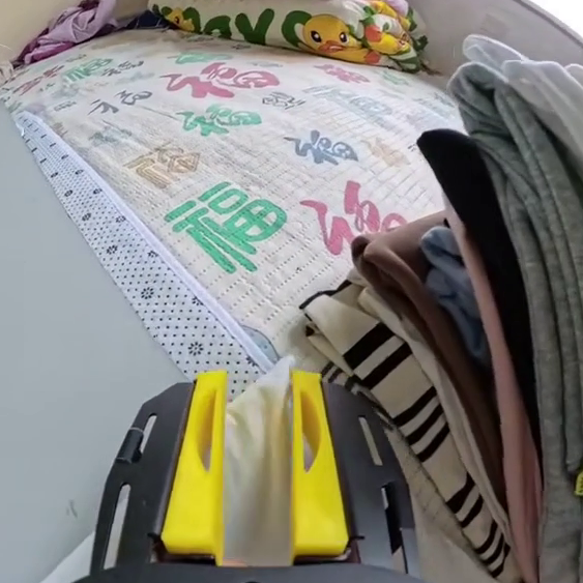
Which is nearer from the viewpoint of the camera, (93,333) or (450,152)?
(450,152)

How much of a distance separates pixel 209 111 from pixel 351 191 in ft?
0.813

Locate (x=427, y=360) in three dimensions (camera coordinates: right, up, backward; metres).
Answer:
(0.098, -0.045, -0.191)

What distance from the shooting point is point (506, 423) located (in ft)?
0.498

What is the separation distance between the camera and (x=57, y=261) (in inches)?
8.17

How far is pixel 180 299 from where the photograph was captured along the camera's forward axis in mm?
208

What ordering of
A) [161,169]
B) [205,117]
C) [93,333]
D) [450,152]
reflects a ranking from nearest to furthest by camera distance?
[450,152] < [93,333] < [161,169] < [205,117]

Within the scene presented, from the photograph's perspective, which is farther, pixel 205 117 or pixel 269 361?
pixel 205 117

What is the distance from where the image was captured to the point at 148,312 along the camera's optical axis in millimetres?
197

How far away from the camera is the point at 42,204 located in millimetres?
246

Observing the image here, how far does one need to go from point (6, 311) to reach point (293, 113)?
440mm

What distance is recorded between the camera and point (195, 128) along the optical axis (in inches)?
13.81

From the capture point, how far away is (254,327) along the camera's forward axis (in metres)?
0.209

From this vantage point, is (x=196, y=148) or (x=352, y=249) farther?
(x=196, y=148)

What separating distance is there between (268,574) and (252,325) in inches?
6.97

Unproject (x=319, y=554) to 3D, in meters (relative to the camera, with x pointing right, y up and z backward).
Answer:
(0.008, -0.058, -0.047)

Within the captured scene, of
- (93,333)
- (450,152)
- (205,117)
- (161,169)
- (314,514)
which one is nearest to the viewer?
(314,514)

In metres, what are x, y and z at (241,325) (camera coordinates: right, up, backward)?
(-0.036, -0.024, -0.207)

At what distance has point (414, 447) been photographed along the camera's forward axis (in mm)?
177

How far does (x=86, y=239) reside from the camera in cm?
22.5

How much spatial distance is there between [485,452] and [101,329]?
30.6 cm

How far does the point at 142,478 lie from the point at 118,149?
387 millimetres

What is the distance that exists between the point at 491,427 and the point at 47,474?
1.037ft
